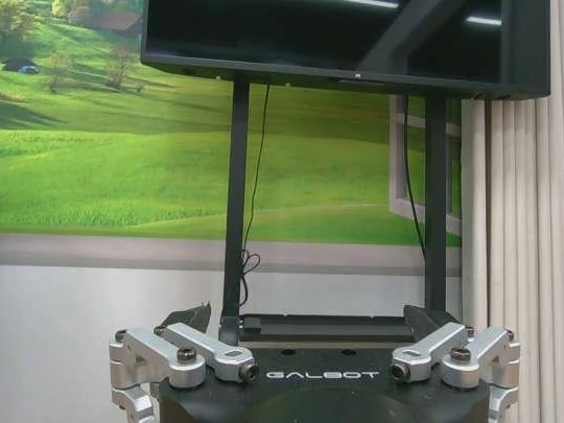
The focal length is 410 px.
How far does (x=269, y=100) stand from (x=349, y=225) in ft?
1.362

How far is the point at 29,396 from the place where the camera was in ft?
3.460

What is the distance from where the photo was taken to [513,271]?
1009 millimetres

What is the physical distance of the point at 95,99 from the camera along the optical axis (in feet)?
3.730

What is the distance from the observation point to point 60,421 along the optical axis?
1.053 m

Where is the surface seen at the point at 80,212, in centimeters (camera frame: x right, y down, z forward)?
(-54.1, 0.3, 110.5)

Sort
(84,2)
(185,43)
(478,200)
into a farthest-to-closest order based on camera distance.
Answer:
1. (84,2)
2. (478,200)
3. (185,43)

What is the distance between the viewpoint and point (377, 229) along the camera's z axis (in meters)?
1.145

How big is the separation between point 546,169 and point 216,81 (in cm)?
91.6

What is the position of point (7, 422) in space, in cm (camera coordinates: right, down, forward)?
(-70.6, 54.4, 104.6)

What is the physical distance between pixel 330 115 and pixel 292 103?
0.112 m

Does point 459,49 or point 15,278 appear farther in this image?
point 15,278

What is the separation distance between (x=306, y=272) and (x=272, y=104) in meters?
0.478

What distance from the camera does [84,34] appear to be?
1.153 m

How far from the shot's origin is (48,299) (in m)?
1.080

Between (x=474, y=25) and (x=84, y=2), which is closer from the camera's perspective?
(x=474, y=25)

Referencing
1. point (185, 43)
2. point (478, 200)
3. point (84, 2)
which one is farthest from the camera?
point (84, 2)

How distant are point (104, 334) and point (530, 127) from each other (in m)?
1.240

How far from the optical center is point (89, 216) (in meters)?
1.106

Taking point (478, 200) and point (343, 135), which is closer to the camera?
point (478, 200)

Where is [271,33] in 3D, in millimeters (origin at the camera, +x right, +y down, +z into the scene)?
(-24, -398, 920)

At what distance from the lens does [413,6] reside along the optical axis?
37.60 inches

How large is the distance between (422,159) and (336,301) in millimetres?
475
